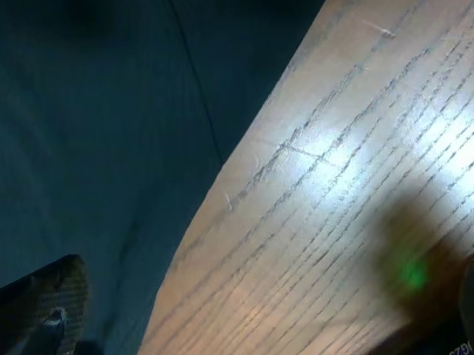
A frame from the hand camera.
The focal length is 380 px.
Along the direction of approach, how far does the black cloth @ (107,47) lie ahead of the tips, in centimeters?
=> approx. 8.6 centimetres
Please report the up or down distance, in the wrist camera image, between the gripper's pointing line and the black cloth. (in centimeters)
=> up 4.5 centimetres
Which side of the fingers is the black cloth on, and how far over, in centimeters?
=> left 6.9 centimetres
